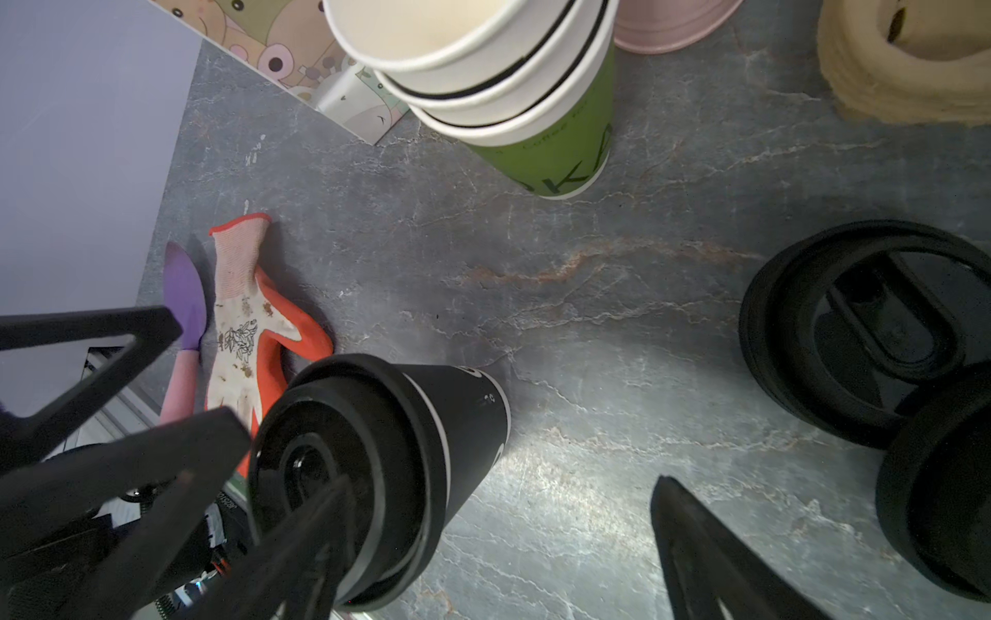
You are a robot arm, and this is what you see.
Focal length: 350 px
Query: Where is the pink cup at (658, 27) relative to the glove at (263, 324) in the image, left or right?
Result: Right.
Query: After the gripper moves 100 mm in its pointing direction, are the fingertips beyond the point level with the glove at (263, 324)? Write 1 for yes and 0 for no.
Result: 0
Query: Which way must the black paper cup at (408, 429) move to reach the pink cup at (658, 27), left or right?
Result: Right.
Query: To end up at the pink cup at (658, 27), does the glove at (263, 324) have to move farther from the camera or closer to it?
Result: Closer.
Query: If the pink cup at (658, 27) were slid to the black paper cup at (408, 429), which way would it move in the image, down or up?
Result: Down.
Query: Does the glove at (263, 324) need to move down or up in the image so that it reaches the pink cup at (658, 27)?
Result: Up.
